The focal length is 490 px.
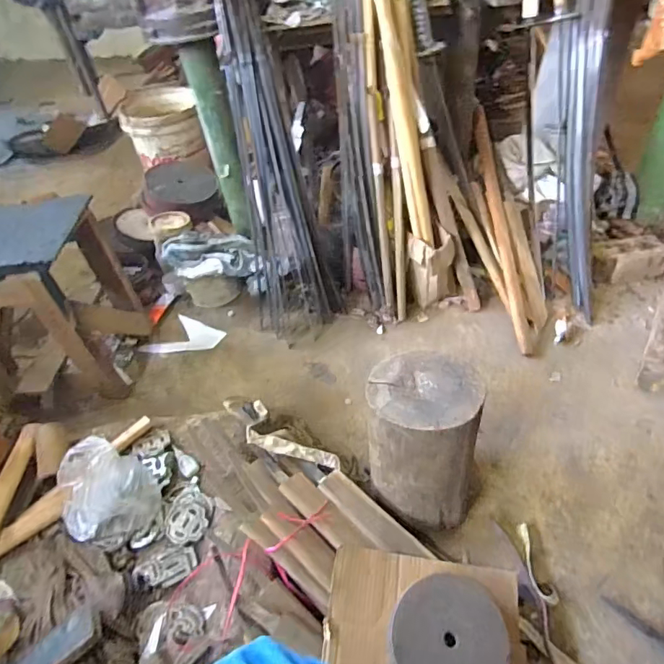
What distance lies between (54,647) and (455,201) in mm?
1359

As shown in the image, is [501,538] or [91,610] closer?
[91,610]

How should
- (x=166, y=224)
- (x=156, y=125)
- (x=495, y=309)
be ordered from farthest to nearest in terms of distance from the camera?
(x=156, y=125), (x=166, y=224), (x=495, y=309)

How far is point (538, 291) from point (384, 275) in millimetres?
446

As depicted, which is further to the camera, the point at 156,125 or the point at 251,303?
the point at 156,125

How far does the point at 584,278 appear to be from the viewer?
1.323 metres

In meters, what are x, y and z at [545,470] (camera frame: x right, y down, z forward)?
(0.473, 0.308, 1.038)

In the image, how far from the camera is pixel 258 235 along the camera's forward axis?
139.9 centimetres

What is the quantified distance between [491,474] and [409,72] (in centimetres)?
96.0

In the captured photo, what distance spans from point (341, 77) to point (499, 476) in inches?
40.17

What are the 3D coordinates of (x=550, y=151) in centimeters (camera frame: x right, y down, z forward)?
(66.1, -54.4, 146.0)

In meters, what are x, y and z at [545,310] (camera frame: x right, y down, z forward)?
(0.606, -0.059, 1.347)

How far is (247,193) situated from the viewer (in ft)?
4.402

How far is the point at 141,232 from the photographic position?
1786 mm

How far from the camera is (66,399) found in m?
1.267

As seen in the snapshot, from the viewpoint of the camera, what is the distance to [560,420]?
1.118 metres

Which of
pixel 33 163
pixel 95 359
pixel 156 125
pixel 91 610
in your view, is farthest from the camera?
pixel 33 163

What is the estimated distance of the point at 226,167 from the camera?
139.9 centimetres

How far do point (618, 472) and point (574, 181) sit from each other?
75.5 centimetres

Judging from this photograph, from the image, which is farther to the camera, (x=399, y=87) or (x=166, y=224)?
(x=166, y=224)

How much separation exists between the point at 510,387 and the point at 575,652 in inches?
22.55

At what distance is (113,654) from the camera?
2.507 feet

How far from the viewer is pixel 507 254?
1375 mm
